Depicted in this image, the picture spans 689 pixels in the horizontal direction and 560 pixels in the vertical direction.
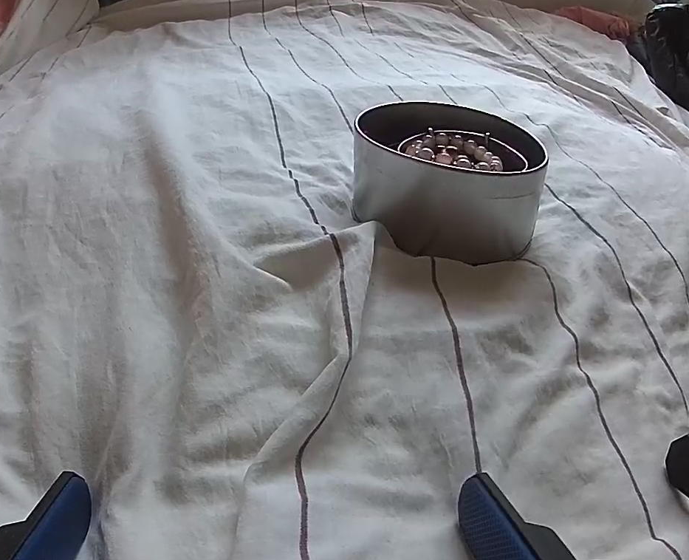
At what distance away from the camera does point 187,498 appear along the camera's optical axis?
0.309 feet

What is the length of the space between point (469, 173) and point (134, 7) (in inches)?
29.68

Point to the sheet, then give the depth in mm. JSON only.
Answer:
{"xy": [343, 328], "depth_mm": 138}

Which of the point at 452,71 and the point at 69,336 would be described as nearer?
the point at 69,336

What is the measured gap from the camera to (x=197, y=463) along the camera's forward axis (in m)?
0.102

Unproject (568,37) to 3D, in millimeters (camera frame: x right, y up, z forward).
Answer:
(500, 539, 805)

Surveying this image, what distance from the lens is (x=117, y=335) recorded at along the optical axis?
129 mm

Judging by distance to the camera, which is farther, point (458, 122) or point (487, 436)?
point (458, 122)

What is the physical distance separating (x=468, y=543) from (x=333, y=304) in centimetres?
8.3

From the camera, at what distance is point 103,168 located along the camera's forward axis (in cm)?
20.2

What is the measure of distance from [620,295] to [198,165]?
0.702 feet

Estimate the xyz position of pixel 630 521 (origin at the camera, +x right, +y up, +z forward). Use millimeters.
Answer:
(93, -68, 107)

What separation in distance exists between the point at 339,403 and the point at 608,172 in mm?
284

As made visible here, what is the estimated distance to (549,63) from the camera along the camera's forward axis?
647 millimetres

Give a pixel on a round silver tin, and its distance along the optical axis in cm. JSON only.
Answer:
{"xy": [450, 210], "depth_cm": 19.2}

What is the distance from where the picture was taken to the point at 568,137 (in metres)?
0.337

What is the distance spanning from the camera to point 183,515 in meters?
0.090

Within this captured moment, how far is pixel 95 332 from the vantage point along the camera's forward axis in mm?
129

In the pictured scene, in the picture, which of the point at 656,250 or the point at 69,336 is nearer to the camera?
the point at 69,336
